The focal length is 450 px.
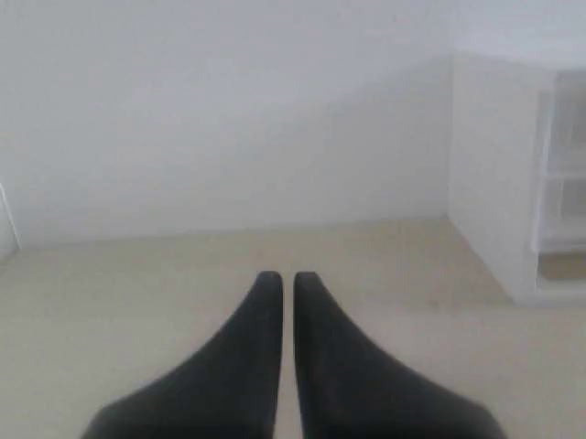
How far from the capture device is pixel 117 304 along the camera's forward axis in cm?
42.9

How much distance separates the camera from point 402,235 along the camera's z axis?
0.511 metres

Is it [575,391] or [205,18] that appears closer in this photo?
[575,391]

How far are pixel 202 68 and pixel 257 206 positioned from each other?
0.168 meters

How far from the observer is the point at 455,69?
478mm

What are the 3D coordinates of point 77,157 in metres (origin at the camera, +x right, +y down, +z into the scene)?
(-0.246, -0.048, 0.522)

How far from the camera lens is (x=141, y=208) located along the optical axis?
543mm

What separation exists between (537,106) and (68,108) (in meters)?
0.459

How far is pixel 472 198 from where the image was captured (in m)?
0.463

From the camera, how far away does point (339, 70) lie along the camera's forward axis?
0.483 metres

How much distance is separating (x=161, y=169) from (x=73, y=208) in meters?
0.121

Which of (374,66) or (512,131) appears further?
(374,66)

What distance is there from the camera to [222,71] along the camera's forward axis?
0.484m

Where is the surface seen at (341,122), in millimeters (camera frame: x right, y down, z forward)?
(57, -86, 503)

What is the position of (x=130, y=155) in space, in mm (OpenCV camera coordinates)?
(-185, -51, 519)

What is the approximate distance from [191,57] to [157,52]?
0.035m

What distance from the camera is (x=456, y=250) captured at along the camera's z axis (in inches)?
18.60

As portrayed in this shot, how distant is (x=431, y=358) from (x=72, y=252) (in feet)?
1.383

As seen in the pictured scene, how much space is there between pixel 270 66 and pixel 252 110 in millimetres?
51

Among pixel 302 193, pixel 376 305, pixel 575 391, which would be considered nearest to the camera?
pixel 575 391

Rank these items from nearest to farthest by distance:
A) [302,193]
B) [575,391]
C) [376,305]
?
[575,391], [376,305], [302,193]

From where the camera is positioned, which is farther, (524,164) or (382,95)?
(382,95)

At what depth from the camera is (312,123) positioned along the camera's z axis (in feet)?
1.652
